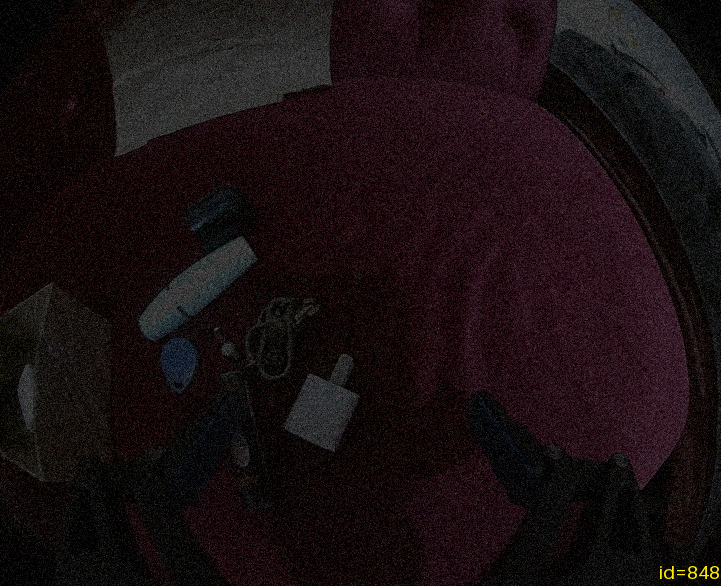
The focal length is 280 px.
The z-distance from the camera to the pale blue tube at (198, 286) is 0.143 metres.
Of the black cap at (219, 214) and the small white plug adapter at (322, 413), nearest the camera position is the small white plug adapter.
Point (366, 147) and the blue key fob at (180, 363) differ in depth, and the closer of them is the blue key fob at (180, 363).
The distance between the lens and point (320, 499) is 0.124 metres.
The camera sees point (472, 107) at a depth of 0.251 metres.
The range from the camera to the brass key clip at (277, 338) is 0.143 metres.
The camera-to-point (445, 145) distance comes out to 0.214 metres.
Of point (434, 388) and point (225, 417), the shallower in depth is point (225, 417).
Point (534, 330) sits 0.161 metres from the camera.
